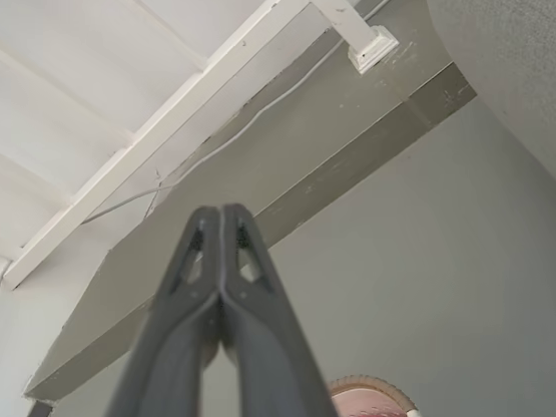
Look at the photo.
<question>i need the depth for the surface at [541, 328]</question>
<answer>The surface at [541, 328] sits about 53 cm away.</answer>
<question>Figure out the depth difference between the surface at [178, 164] and the closer surface at [513, 386]</question>
<answer>Roughly 62 cm.</answer>
<question>Given the surface at [549, 351] and the surface at [57, 130], return the one closer to the camera.</question>
<answer>The surface at [549, 351], it seems.</answer>
<question>dist the surface at [549, 351] to the surface at [513, 386]?</question>
<answer>About 5 cm, straight-line.</answer>
<question>distance between the surface at [448, 193] and the surface at [178, 164]?</question>
<answer>Around 65 cm.</answer>
<question>distance the surface at [541, 328] and the surface at [415, 396]</question>
<answer>I'd say 15 cm.</answer>
